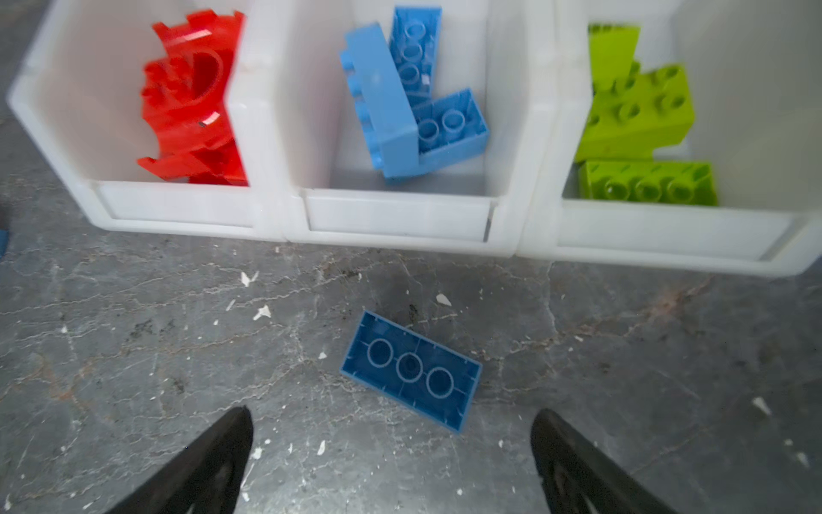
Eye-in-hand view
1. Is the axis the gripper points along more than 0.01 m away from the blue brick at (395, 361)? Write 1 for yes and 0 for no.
1
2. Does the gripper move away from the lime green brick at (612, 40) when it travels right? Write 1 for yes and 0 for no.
0
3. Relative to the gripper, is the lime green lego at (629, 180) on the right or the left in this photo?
Right.
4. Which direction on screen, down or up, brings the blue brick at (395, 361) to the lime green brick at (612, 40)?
Up.
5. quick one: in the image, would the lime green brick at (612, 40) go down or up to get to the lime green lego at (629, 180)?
Down.
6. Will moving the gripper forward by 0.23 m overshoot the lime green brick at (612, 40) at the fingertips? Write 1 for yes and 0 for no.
1
